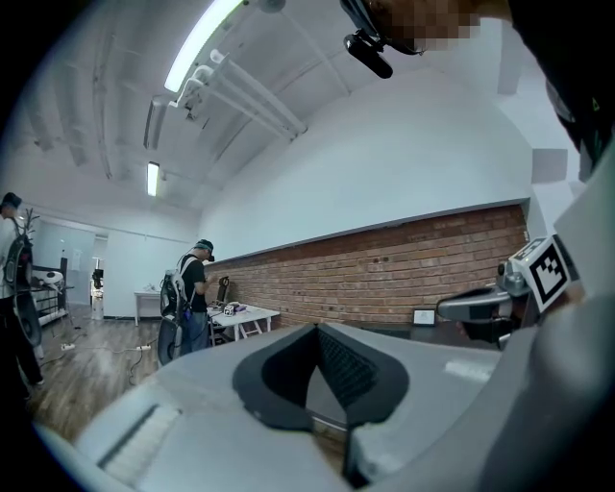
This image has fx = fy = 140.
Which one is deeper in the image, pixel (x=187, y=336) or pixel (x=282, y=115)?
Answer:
pixel (x=282, y=115)
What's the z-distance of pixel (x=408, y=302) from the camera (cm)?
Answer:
about 78.9 cm
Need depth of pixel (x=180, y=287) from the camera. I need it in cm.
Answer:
about 88.5 cm
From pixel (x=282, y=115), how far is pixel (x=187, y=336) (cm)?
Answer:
about 238.3 cm
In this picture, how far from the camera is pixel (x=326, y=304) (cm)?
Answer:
about 113.0 cm
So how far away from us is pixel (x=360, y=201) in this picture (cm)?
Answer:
about 93.7 cm
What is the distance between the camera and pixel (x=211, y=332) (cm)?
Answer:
about 136.4 cm
